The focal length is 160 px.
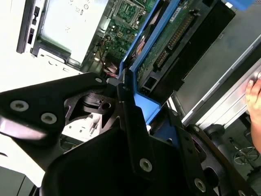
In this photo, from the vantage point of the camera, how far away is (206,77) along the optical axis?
34.7 cm

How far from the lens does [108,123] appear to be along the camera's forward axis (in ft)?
0.35

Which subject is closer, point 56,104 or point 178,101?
point 56,104

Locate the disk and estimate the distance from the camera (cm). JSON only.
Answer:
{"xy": [180, 37], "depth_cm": 11.0}

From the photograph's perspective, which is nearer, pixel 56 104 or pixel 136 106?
pixel 56 104

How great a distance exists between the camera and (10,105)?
0.06 metres

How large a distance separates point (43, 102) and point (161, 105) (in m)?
0.09

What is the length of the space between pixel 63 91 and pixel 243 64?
0.30 m

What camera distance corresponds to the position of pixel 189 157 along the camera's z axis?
0.272 feet

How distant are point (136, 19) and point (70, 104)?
334mm

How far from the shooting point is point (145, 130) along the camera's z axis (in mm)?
85

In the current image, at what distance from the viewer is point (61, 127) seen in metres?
0.07

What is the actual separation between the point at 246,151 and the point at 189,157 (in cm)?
200.3

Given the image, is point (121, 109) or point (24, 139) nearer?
point (24, 139)

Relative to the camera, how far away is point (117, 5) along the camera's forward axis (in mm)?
338

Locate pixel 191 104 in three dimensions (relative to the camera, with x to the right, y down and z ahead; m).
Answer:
(0.132, 0.016, 0.345)

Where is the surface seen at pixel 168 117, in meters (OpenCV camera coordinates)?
(0.029, 0.015, 0.122)

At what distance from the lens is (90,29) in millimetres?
257
